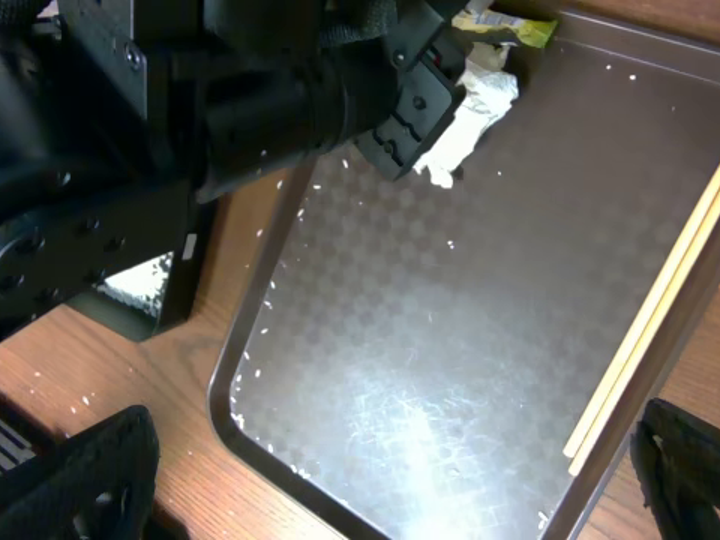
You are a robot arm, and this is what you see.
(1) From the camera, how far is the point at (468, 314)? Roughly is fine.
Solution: roughly 0.35 m
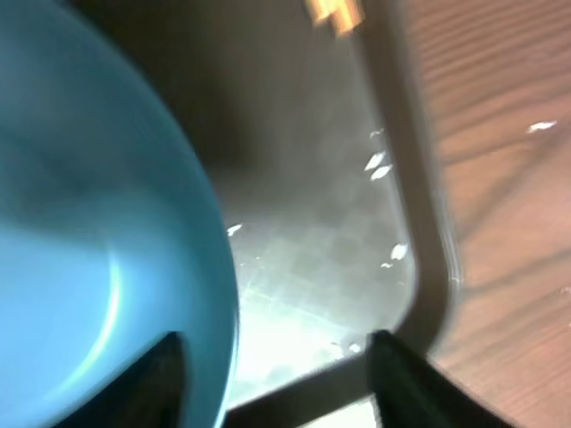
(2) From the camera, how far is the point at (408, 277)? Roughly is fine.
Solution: roughly 0.18 m
